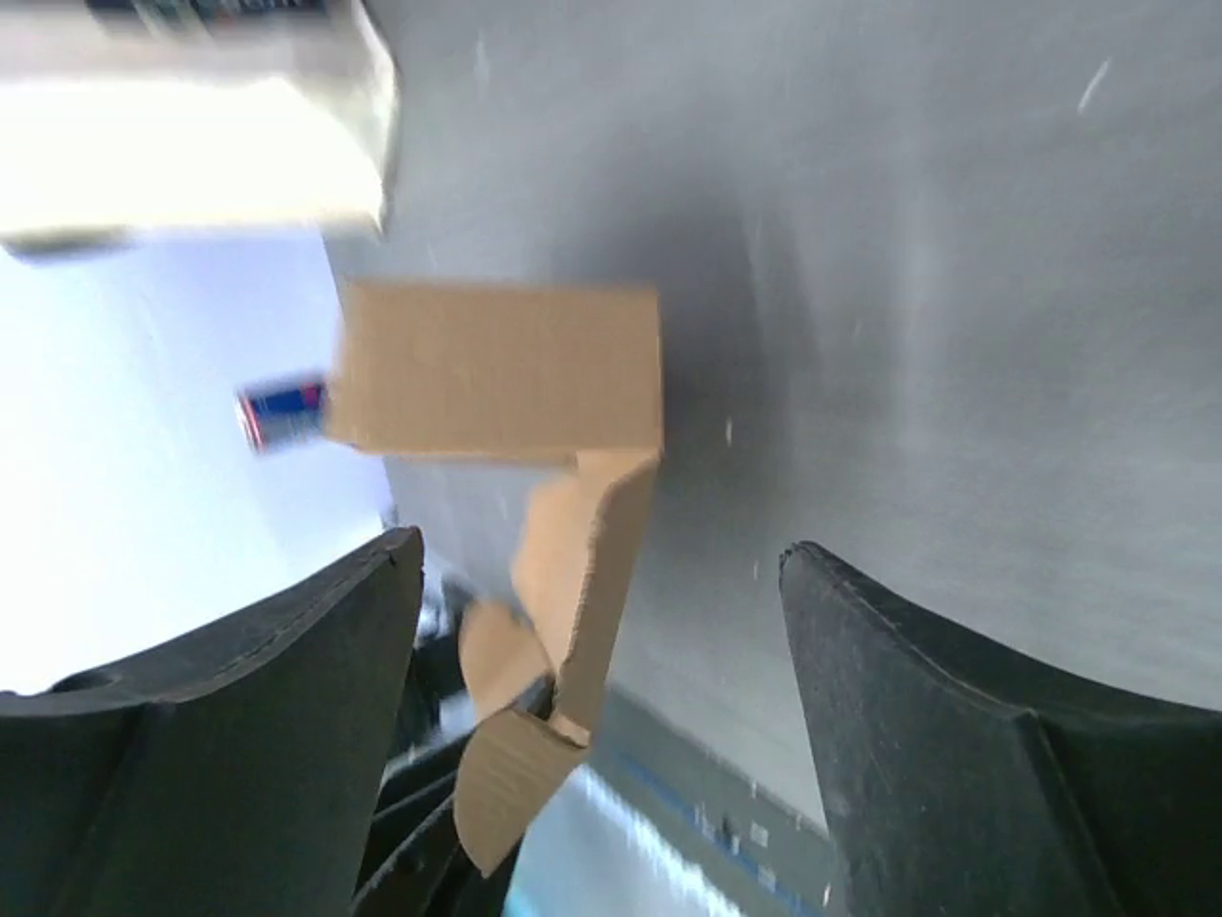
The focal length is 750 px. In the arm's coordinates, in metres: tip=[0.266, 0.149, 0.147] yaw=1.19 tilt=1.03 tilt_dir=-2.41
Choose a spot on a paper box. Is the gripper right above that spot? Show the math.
Paper box: pixel (478, 373)
Going straight down, the gripper lands at: (984, 406)
Error right in the picture ≈ -0.101 m
Error up in the picture ≈ -0.001 m
Picture right, in the arm's axes = (cos(yaw), sin(yaw)) = (cos(1.19), sin(1.19)) = (0.372, 0.928)
Picture up, in the arm's axes = (-sin(yaw), cos(yaw)) = (-0.928, 0.372)
Move = error right × picture right + error up × picture up = -0.101 × (0.372, 0.928) + (-0.001) × (-0.928, 0.372) = (-0.037, -0.094) m
Goal = tip + move = (0.266, 0.149) + (-0.037, -0.094) = (0.229, 0.055) m
Distance to move = √((-0.037)² + (-0.094)²) = 0.101 m
Lined up (within 0.02 m)? 0.101 ≥ 0.02, so no
